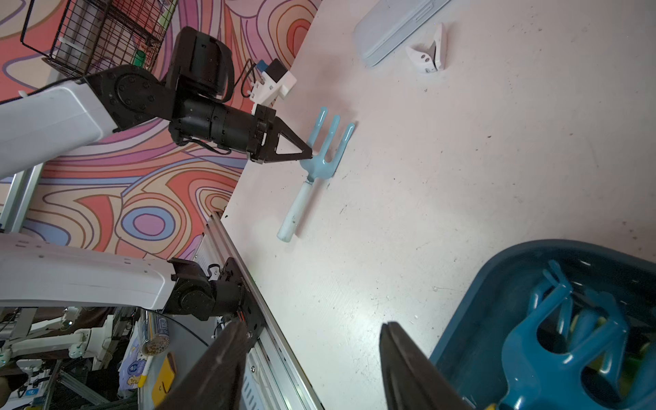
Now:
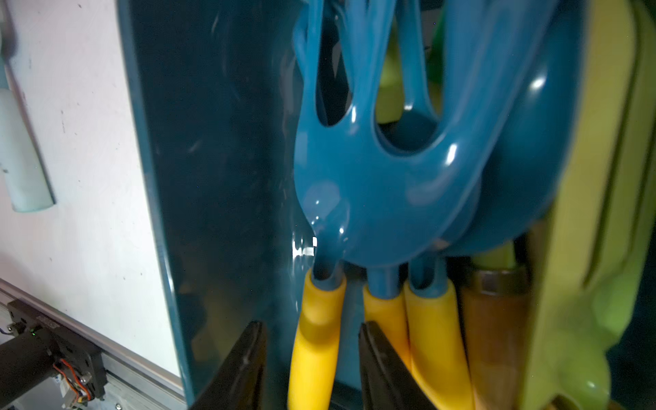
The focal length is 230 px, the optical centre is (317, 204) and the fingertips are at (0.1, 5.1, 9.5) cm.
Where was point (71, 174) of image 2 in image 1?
[327, 231]
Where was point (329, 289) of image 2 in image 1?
out of view
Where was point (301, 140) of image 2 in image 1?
[516, 337]
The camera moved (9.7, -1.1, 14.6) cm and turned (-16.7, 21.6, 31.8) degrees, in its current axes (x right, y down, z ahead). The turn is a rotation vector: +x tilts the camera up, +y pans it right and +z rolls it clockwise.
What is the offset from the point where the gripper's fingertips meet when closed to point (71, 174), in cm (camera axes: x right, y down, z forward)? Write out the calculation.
In image 1: (327, 231)
Lens distortion: small
With the camera's turn undone = (327, 231) rotated by (16.7, -21.6, -31.8) degrees = (236, 181)
Disparity in x = 236 - 71 = 165 px
Pixels from centre = 236 - 317 = -81 px
Depth = (focal length · move right - pixels from centre · move ahead) / disparity = (230 · 9.7 - (-81) · 14.6) / 165 = (2231 - (-1182.6)) / 165 = 3413.6 / 165 = 20.7 cm
Right of the camera ≈ -22.2 cm
Down from the camera ≈ -2.5 cm
Offset = (right, down, depth) - fingertips = (-22.2, -2.5, 20.7) - (0.1, 5.1, 9.5) = (-22.3, -7.6, 11.2) cm
Is that point where the fingertips would close? no
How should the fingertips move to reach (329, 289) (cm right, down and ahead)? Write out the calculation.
In image 1: out of view, so can't triangulate
Depth by eye ≈ 8.8 cm
Right of the camera ≈ 0.4 cm
Down from the camera ≈ 3.0 cm
Offset = (right, down, depth) - fingertips = (0.4, 3.0, 8.8) - (0.1, 5.1, 9.5) = (0.3, -2.1, -0.7) cm
Is that point where the fingertips would close? no
